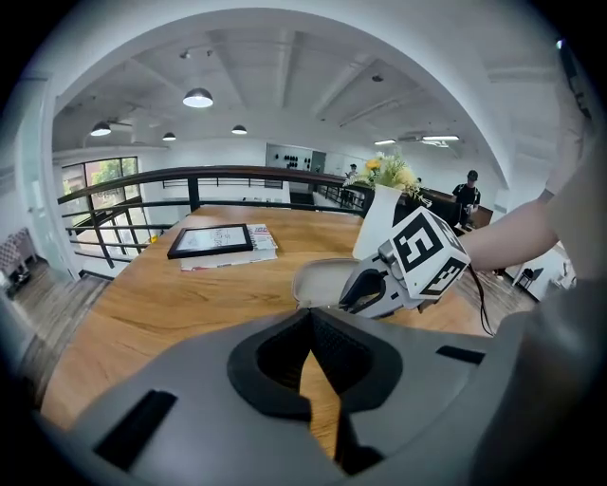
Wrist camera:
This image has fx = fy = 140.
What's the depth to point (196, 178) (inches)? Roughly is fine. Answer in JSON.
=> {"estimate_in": 32}
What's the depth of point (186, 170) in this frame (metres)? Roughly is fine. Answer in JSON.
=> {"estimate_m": 0.75}
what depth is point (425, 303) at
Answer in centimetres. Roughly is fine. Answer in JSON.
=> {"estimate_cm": 14}
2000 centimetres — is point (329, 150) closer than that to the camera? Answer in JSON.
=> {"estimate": true}
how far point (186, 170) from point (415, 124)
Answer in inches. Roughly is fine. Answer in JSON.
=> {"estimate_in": 297}
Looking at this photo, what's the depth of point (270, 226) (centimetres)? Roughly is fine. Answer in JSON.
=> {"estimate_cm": 59}
